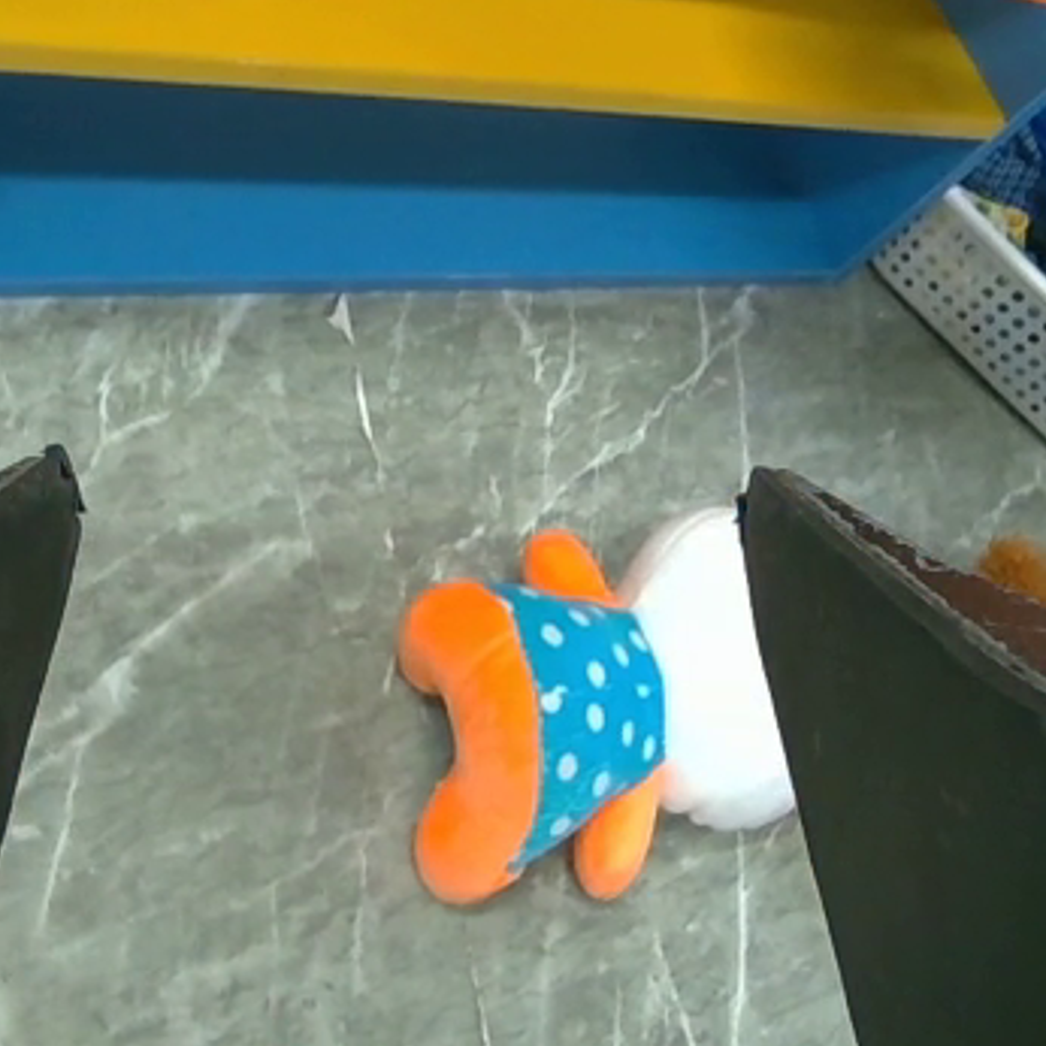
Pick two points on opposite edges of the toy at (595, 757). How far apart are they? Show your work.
Physical span ≈ 13.1 cm
Opposite edges: (565, 533), (614, 896)
Span in pixels = √((614 - 565)² + (896 - 533)²) = 366 px
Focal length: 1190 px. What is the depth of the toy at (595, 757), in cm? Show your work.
Distance = focal length · physical span / span in pixels = 1190 · 13.1 / 366 = 42.6 cm
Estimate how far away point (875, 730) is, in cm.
10.2
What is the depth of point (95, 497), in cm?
44.1
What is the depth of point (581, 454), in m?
0.543
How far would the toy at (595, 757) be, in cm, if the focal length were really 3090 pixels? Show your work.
Distance = focal length · physical span / span in pixels = 3090 · 13.1 / 366 = 110.6 cm
